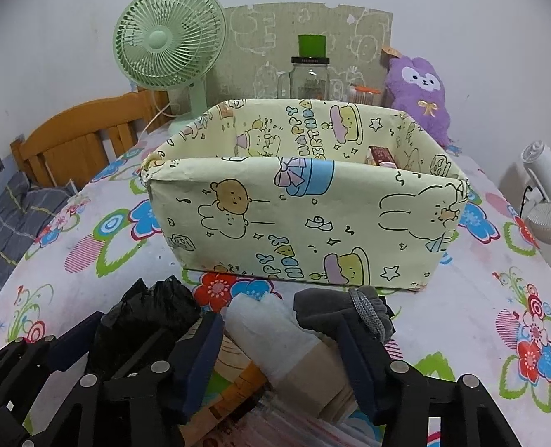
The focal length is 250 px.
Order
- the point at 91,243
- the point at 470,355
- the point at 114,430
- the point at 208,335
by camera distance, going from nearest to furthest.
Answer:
the point at 114,430, the point at 208,335, the point at 470,355, the point at 91,243

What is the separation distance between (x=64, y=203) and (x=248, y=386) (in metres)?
0.926

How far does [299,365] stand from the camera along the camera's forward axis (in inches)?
4.01

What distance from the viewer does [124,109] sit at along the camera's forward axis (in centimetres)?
57.9

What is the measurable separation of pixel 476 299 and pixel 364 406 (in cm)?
16.7

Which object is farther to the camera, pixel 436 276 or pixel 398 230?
pixel 436 276

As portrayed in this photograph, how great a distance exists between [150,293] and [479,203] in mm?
384

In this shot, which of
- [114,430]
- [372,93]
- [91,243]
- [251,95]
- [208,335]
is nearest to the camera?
[114,430]

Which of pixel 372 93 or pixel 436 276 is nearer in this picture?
pixel 436 276

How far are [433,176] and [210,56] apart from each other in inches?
16.17

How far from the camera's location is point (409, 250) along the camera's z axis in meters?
0.141

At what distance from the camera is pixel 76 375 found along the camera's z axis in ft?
0.390

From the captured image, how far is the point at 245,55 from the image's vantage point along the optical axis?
510 mm

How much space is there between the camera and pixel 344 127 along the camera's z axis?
0.237m

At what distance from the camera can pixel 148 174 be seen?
0.130 meters

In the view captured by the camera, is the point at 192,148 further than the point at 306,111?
No

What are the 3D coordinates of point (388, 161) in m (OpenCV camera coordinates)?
(0.098, -0.057, 0.205)

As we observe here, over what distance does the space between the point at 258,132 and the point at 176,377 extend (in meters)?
0.239

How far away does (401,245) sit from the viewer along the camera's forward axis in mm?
140

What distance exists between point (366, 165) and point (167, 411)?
12.8cm

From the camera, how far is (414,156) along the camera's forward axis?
0.589 ft

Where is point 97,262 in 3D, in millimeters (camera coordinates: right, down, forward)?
(-181, 34, 210)

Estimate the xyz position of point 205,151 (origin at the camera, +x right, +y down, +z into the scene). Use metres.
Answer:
(-0.060, -0.063, 0.210)
